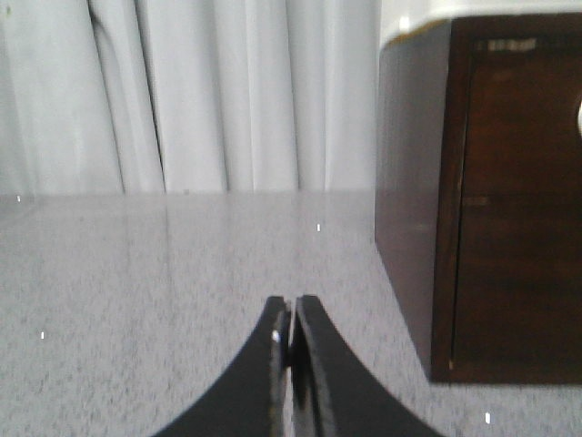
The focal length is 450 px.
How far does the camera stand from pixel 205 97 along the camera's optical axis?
2.345 ft

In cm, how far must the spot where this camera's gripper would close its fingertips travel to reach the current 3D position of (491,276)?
18.4

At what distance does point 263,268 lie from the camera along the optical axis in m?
0.457

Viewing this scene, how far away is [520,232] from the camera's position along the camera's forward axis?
0.829 feet

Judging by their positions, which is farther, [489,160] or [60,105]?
[60,105]

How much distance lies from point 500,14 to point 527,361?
0.199 metres

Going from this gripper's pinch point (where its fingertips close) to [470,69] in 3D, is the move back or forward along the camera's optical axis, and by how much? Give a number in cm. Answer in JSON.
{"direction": "forward", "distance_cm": 11.8}

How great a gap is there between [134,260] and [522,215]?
384 millimetres

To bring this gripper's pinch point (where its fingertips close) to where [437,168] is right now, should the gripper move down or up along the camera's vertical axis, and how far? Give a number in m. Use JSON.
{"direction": "up", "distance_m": 0.051}

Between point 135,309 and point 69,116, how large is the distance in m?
0.481

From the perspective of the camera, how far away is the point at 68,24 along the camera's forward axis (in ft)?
2.270

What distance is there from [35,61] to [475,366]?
75.3 cm

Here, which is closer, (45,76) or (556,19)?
(556,19)

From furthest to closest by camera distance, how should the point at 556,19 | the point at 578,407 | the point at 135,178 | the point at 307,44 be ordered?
the point at 135,178 > the point at 307,44 > the point at 578,407 > the point at 556,19

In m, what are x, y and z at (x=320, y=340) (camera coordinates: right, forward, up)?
(0.006, 0.089, -0.028)

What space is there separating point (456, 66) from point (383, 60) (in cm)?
21.8

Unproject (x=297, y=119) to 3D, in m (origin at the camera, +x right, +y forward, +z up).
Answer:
(0.010, 0.737, 0.133)

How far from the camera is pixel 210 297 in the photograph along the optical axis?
399 mm

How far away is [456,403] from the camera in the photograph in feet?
0.863

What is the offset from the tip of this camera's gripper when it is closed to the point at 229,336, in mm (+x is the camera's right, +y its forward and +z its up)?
(-46, 220, -69)

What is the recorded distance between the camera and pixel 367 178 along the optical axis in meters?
0.751

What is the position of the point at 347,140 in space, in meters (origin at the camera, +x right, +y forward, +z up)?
(0.092, 0.735, 0.098)

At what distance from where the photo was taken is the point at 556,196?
247 millimetres

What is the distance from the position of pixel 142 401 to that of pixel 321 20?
1.939 feet

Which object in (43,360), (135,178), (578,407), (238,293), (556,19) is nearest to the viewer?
(556,19)

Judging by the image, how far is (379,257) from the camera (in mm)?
474

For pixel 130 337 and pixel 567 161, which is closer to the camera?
pixel 567 161
